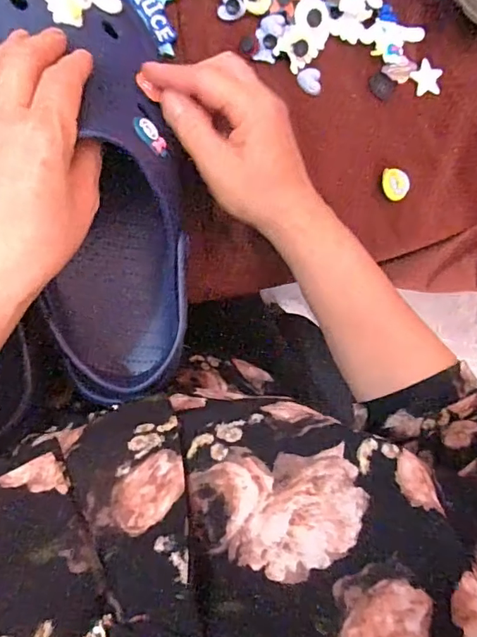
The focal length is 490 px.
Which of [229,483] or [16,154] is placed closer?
[229,483]

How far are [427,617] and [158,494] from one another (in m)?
0.104

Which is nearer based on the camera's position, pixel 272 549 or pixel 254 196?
pixel 272 549

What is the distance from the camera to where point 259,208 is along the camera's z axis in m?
0.304

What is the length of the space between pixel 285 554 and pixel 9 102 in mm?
234

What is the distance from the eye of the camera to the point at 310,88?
378 millimetres

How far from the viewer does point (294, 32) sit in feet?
1.181

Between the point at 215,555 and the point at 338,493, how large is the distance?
2.07 inches

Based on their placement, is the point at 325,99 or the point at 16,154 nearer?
the point at 16,154

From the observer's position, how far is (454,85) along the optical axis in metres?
0.398

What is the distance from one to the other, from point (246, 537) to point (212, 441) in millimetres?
44

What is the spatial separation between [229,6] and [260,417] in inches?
12.07

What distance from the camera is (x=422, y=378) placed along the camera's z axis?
1.033 ft

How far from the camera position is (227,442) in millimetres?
214

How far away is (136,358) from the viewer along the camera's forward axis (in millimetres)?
349

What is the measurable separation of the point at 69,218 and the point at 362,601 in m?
0.213

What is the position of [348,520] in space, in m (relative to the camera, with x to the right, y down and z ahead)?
(0.040, 0.074, 0.180)

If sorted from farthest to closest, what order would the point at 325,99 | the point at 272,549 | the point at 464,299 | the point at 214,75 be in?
the point at 464,299
the point at 325,99
the point at 214,75
the point at 272,549

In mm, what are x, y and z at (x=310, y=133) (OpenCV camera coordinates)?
(59, -150, 397)

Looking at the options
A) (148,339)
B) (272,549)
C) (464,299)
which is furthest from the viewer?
(464,299)

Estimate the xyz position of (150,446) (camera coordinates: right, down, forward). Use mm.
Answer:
(-39, 57, 217)

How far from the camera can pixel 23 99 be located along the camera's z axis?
0.236m

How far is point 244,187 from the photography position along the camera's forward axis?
300 millimetres
